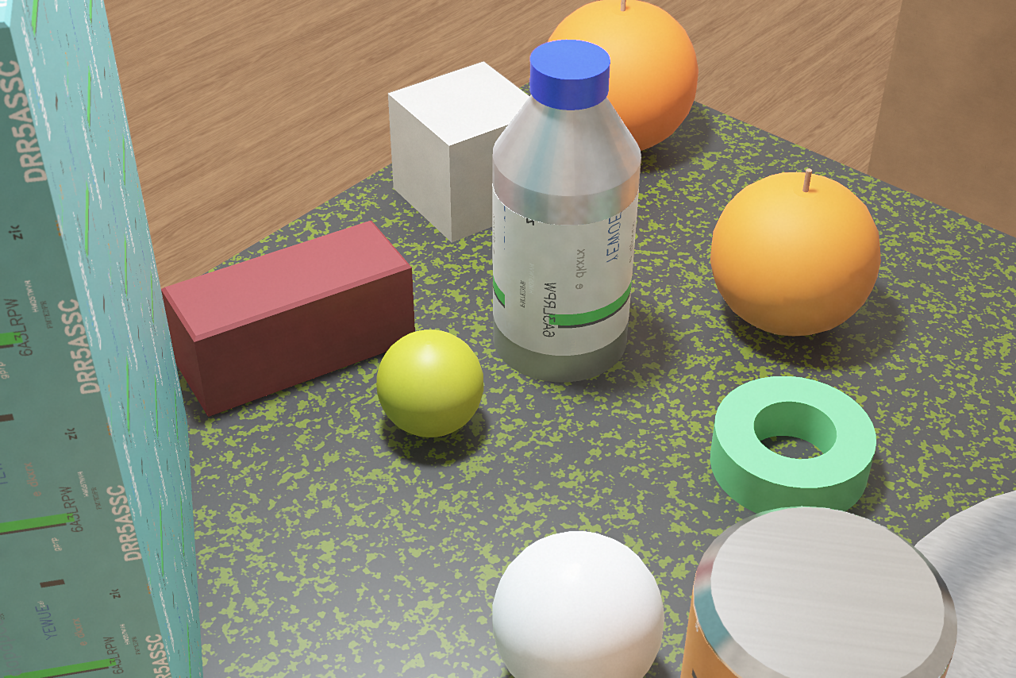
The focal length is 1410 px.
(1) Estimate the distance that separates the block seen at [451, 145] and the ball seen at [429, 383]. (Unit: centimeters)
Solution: ~14.0 cm.
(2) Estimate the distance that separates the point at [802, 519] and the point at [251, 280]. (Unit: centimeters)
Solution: ~28.3 cm.
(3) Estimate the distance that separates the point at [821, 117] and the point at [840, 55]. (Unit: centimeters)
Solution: ~22.6 cm.
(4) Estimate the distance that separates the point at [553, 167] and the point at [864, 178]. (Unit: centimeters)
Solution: ~24.3 cm.
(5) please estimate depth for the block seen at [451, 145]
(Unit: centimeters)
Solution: ~63.5 cm.
